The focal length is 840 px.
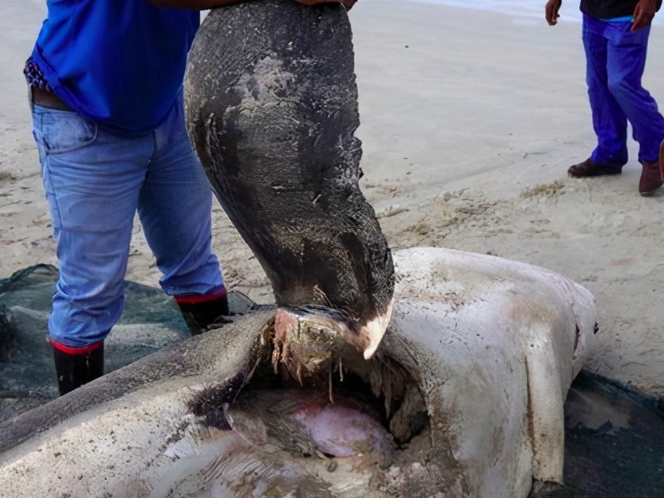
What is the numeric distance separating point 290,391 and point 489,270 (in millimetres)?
1012

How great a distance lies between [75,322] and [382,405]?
100 centimetres

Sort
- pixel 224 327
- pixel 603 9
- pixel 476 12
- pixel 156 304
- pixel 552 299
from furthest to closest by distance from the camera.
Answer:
1. pixel 476 12
2. pixel 603 9
3. pixel 156 304
4. pixel 552 299
5. pixel 224 327

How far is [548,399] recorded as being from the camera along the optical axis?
2.56m

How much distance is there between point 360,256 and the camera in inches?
73.9

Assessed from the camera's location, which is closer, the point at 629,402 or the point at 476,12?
the point at 629,402

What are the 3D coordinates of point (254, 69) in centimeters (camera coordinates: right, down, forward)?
(-16, -37, 171)

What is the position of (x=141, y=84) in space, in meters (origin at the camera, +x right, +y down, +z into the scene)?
(-0.54, -0.47, 2.37)

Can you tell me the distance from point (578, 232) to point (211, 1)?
313cm

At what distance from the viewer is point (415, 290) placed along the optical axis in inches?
106

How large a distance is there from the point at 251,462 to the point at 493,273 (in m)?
1.24

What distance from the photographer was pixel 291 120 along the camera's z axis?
1.71m

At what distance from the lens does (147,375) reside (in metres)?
2.21

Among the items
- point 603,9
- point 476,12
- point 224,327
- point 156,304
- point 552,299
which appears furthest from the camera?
point 476,12

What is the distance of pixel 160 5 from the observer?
74.3 inches

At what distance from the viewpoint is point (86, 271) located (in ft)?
8.24

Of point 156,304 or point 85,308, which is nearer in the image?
point 85,308

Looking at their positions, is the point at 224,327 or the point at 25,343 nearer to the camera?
the point at 224,327

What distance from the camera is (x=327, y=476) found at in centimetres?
211

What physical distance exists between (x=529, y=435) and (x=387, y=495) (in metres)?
0.62

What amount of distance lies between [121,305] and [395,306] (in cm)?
91

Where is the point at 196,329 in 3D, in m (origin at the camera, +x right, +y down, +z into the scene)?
(-0.51, 0.31, 3.17)

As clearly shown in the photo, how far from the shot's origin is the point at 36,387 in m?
3.08
